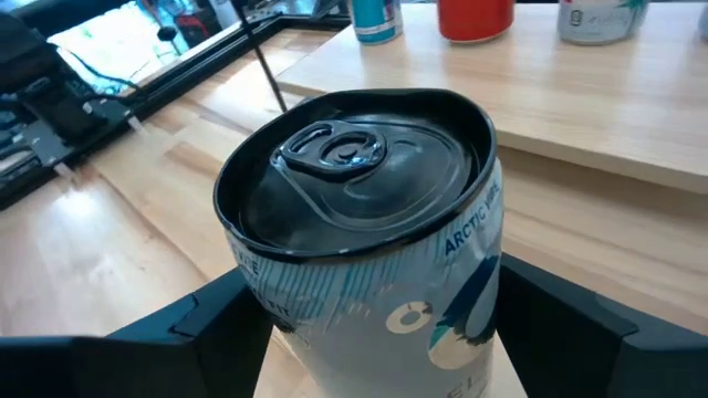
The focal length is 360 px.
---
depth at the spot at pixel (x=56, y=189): 451mm
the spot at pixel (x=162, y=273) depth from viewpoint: 293mm
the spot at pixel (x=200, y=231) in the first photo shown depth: 317mm
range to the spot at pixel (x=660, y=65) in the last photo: 233mm
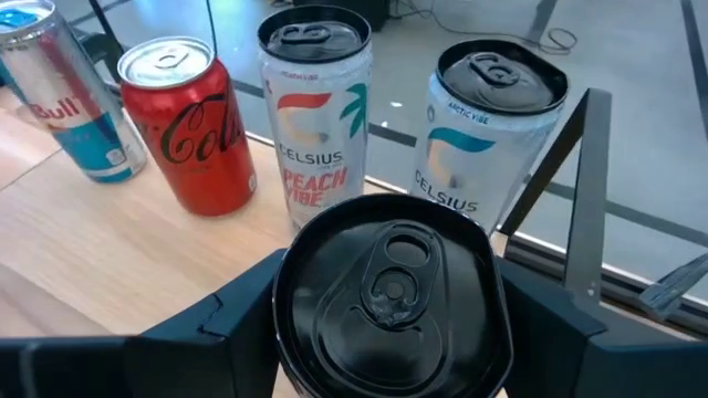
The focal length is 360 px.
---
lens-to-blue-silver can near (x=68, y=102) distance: 250mm
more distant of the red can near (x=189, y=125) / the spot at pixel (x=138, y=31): the spot at pixel (x=138, y=31)
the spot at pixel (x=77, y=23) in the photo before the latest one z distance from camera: 771mm
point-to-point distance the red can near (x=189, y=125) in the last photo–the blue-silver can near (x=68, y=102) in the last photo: 111mm
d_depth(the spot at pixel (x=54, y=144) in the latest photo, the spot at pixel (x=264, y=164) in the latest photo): 83mm
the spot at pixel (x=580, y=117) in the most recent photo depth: 183mm
